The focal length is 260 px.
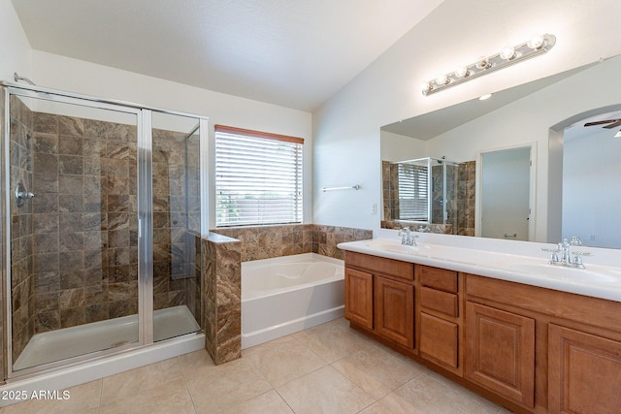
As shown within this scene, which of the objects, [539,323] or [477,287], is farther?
[477,287]

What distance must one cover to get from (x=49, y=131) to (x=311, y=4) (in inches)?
93.3

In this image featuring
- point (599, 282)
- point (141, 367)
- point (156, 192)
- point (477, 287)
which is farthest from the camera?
point (156, 192)

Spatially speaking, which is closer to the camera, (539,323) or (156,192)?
(539,323)

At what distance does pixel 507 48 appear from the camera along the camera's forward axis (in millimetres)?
1738

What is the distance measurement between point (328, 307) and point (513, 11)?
2771 millimetres

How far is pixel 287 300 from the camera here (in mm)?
2375

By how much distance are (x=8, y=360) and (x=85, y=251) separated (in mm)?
926

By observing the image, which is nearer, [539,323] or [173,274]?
[539,323]

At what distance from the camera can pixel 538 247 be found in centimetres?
171

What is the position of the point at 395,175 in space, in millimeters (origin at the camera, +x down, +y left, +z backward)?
(-313, -856, -2631)

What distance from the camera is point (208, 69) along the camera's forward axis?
2572mm

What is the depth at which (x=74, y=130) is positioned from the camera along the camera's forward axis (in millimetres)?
2252

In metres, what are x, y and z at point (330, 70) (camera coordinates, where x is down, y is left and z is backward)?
(-1.48, -0.21, -2.81)

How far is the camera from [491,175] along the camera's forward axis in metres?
1.95

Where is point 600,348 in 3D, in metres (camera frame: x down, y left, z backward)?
(0.61, -1.25, -1.13)

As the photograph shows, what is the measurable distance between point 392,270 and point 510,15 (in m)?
1.94

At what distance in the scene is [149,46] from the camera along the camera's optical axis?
221 cm

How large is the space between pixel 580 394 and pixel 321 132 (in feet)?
10.4

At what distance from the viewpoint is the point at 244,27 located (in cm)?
213

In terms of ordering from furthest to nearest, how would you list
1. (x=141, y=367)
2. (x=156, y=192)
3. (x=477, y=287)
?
(x=156, y=192)
(x=141, y=367)
(x=477, y=287)

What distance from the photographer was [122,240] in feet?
8.05

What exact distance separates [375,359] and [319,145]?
101 inches
